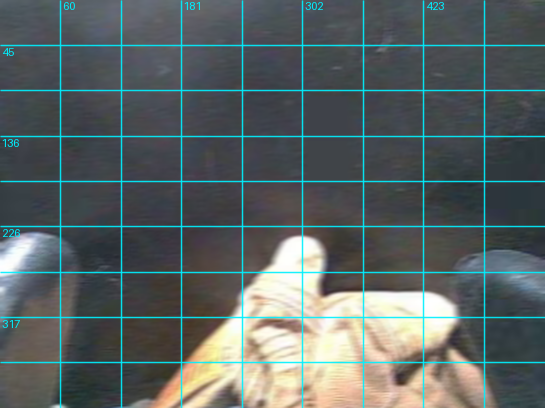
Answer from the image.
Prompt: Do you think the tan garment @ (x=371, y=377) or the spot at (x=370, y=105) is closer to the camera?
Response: That's the spot at (x=370, y=105).

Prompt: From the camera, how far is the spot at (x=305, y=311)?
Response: Looks like 10.8 inches.

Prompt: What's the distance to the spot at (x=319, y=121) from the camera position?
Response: That's 9.0 inches.

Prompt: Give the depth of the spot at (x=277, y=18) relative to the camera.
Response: Estimated at 7.4 inches.

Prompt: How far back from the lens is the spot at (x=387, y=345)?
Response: Looks like 10.4 inches.

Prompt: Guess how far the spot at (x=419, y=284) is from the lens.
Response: Looks like 11.4 inches.

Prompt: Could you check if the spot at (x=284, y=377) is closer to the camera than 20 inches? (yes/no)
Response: yes

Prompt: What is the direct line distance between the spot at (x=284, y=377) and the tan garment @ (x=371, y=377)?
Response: That's roughly 1.6 inches.

